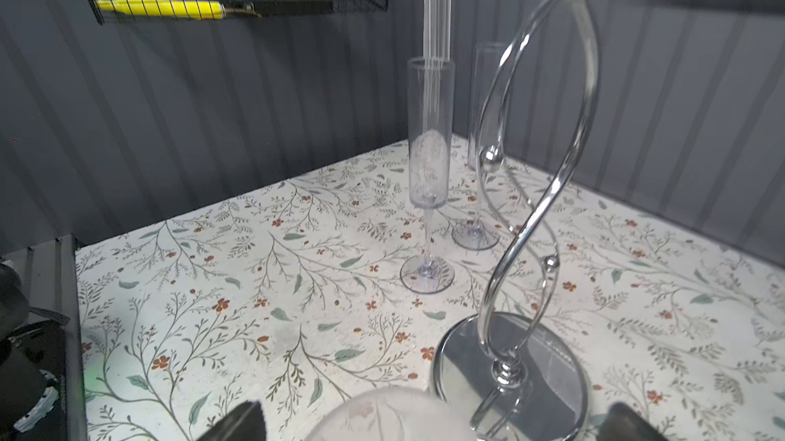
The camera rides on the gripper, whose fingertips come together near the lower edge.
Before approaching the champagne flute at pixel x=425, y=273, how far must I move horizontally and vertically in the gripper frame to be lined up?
left by 0.006 metres and down by 0.172 metres
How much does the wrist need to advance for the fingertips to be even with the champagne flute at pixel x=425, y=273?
about 0.318 metres
